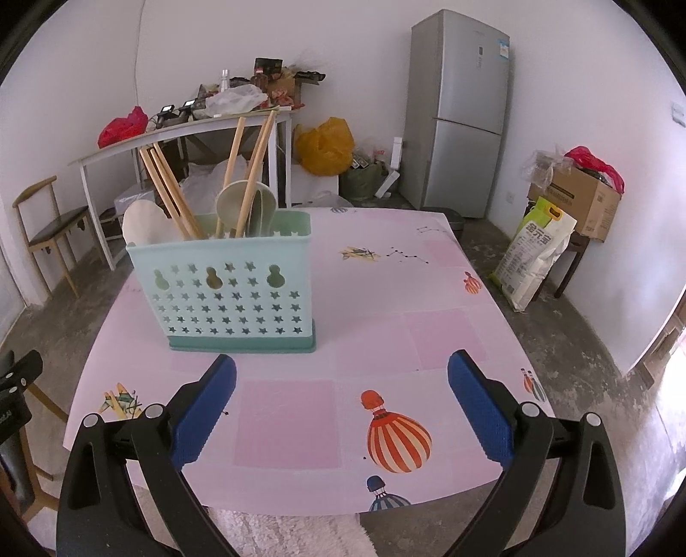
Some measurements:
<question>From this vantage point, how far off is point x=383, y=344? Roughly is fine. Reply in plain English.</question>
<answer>The camera sees point x=383, y=344 at a depth of 30 cm.</answer>
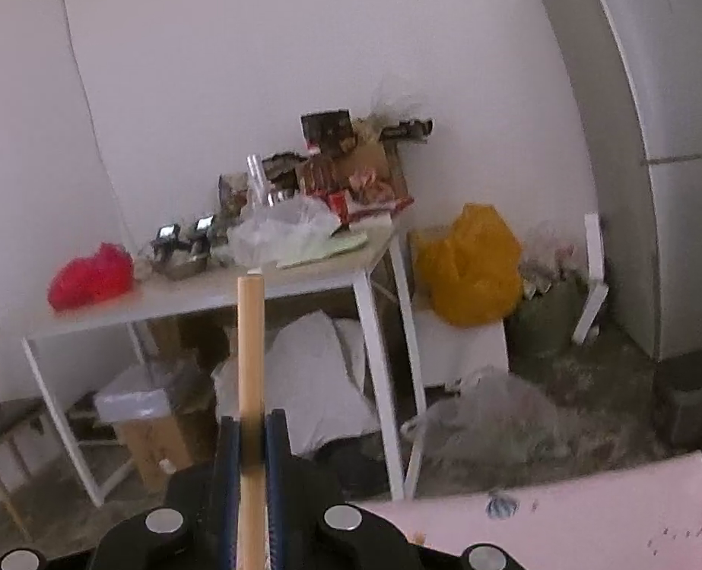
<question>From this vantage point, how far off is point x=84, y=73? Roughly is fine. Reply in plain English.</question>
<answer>The camera sees point x=84, y=73 at a depth of 228 cm.</answer>
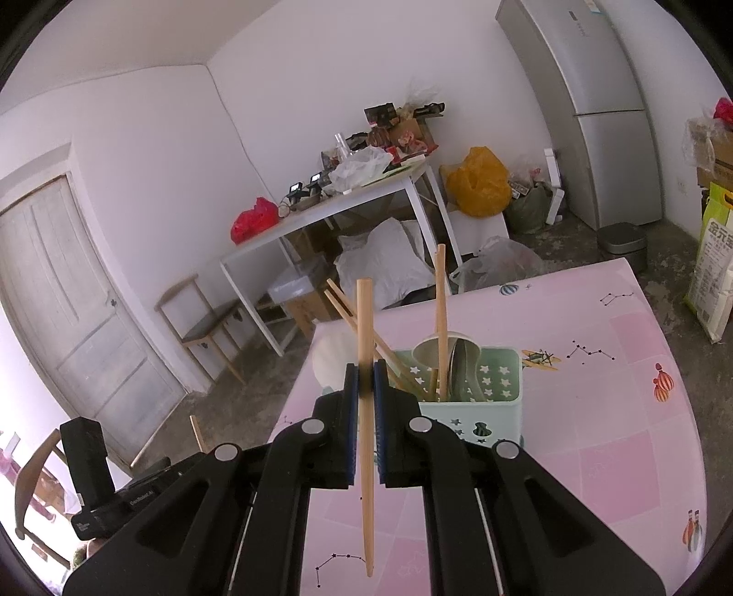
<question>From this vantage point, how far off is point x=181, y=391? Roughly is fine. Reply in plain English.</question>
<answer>The camera sees point x=181, y=391 at a depth of 170 cm.</answer>
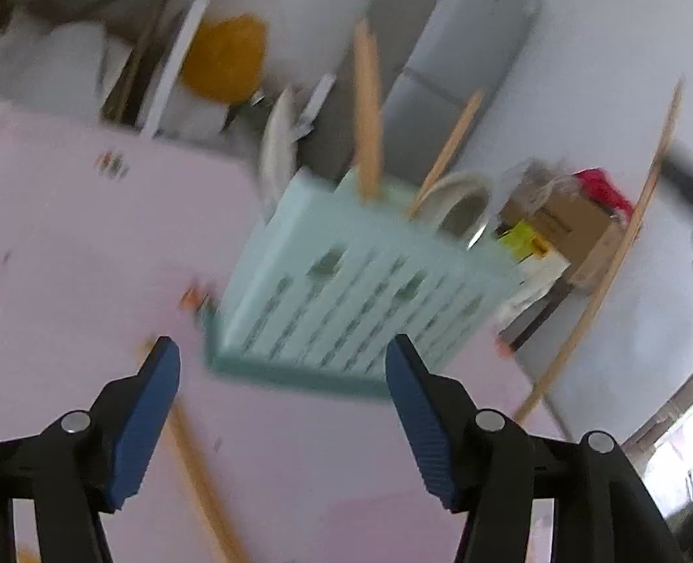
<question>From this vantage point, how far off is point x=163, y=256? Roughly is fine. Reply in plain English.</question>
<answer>The camera sees point x=163, y=256 at a depth of 30 cm.</answer>
